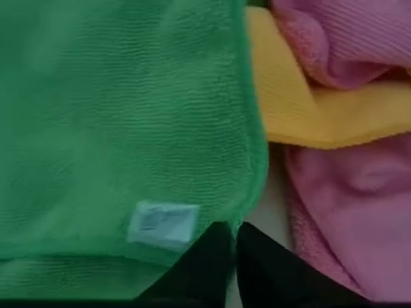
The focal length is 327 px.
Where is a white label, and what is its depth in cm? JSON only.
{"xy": [163, 223], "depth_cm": 11.8}
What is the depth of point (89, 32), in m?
0.125
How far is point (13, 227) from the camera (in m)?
0.121
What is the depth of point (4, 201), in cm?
12.3
